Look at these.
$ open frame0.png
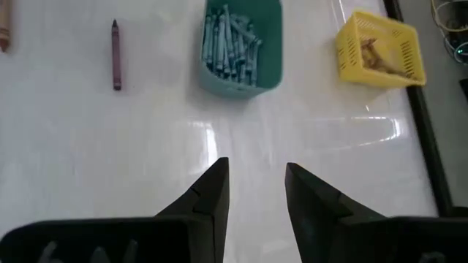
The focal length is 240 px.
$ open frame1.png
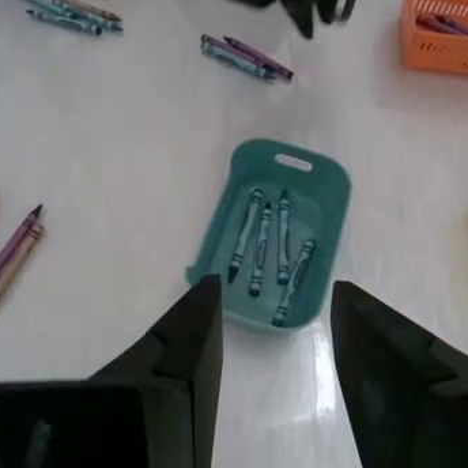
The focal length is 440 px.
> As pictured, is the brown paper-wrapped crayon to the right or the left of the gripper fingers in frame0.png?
left
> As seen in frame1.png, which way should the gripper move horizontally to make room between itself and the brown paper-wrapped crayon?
right
